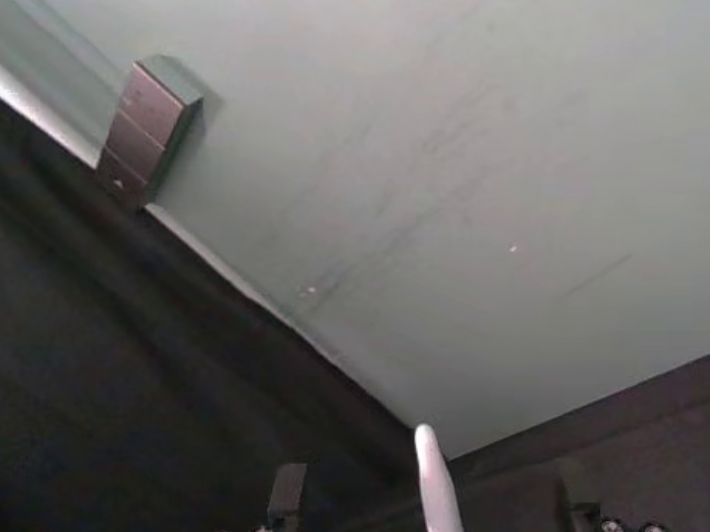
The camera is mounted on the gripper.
Q: The point at (568, 350) — depth, in inches? No need to be exact.
A: 33 inches
Q: Looking at this photo, is the point at (580, 395) or the point at (520, 528) farther from where the picture was taken?
A: the point at (580, 395)
Q: For this image, determine the depth of the point at (317, 208). Give it in inches. No need to be exact.
A: 34 inches
Q: Between the point at (402, 85) and the point at (308, 455), what's closest to the camera?
A: the point at (402, 85)
Q: Find the distance between the point at (489, 235) and the camera. Give it in inches. No need to be exact.
A: 30 inches
Q: Kindly provide the distance between the point at (308, 455) and the point at (580, 395). Give it in inches. No need to be exact.
A: 17 inches
Q: Length of the straight line joining the point at (317, 208) and the point at (489, 235), in inches? No need to be exact.
A: 10 inches
